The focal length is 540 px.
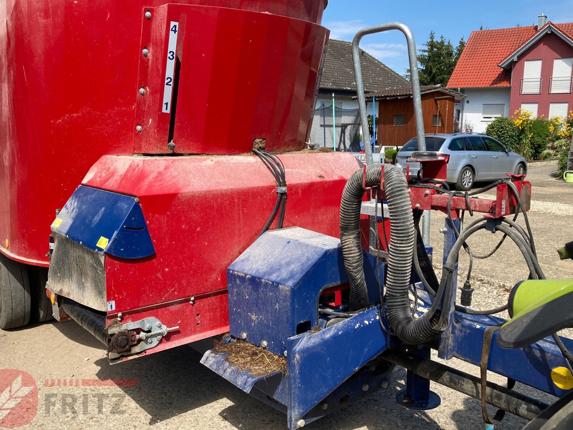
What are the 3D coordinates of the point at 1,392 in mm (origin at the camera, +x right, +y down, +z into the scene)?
(-1919, 1195, 3602)

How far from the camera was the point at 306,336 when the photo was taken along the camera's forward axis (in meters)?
2.57

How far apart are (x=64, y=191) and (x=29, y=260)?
64 cm

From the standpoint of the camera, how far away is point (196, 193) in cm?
307

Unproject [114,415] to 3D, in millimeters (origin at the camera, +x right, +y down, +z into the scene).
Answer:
(-1063, 1236, 3306)

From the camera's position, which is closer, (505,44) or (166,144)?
(166,144)

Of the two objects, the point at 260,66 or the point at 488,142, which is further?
the point at 488,142

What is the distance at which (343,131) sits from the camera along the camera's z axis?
19.4 ft

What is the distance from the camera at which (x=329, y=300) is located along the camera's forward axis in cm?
314

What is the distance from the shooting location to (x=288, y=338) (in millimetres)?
2613

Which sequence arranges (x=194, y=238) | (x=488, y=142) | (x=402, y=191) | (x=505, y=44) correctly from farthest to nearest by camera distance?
(x=505, y=44), (x=488, y=142), (x=194, y=238), (x=402, y=191)

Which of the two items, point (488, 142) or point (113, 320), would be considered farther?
point (488, 142)

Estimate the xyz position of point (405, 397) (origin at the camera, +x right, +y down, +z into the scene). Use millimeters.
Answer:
(653, 1002, 2951)

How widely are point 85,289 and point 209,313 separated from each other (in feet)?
2.37

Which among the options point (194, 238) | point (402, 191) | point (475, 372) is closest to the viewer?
point (402, 191)

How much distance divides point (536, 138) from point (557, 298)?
2382 cm

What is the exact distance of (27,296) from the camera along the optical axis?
14.8ft

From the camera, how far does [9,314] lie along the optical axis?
447 cm

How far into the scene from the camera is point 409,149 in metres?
14.2

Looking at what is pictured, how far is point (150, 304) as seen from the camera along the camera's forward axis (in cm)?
298

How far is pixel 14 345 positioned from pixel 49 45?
248 cm

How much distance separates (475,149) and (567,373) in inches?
528

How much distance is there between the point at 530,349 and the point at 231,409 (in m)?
1.91
